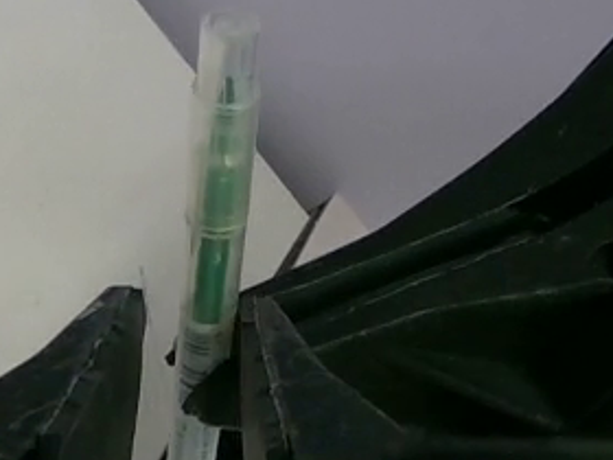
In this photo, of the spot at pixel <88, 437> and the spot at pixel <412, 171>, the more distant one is the spot at pixel <412, 171>.
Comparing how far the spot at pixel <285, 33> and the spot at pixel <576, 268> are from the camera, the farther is the spot at pixel <285, 33>.
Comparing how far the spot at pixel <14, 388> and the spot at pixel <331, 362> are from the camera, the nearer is the spot at pixel <14, 388>.
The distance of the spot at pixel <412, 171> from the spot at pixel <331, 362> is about 62 centimeters.
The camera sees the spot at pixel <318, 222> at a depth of 75 centimeters.
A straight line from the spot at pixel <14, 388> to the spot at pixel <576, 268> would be 11 centimeters long.
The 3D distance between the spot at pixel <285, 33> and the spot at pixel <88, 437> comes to 67 centimeters.
